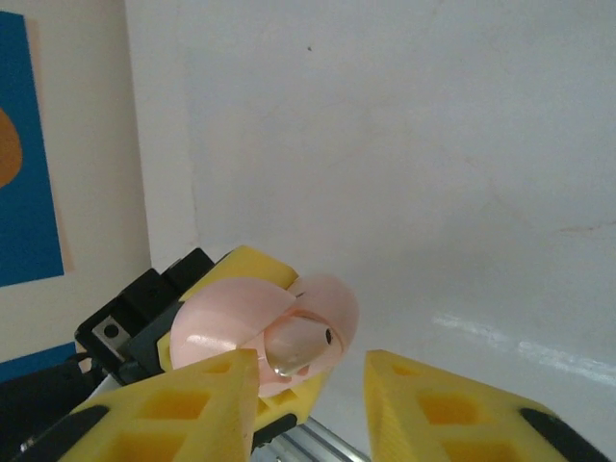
Input: What's the range from the camera to point (258, 179)?
Output: approx. 38.6 cm
Input: For point (504, 399) and point (447, 91), whose distance to the camera is larger?
Output: point (447, 91)
Input: For this image, determine the depth of point (281, 27).
Output: approx. 32.6 cm
